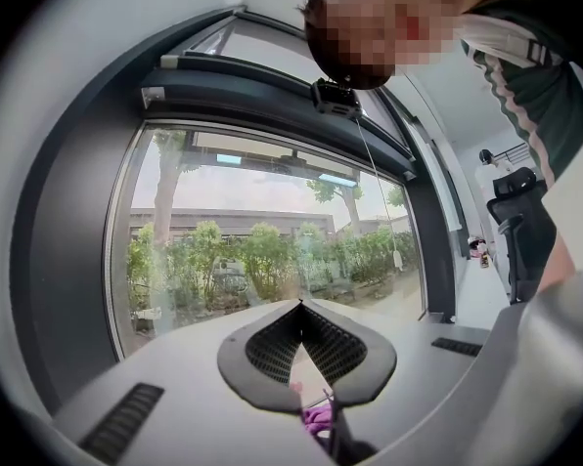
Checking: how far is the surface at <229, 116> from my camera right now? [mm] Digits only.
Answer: 217
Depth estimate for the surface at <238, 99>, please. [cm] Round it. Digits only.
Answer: 19
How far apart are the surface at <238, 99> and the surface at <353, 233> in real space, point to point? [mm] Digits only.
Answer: 375
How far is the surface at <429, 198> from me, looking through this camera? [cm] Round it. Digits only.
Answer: 44
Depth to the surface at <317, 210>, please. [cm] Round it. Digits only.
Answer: 32
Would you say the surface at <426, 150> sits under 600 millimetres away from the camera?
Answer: No
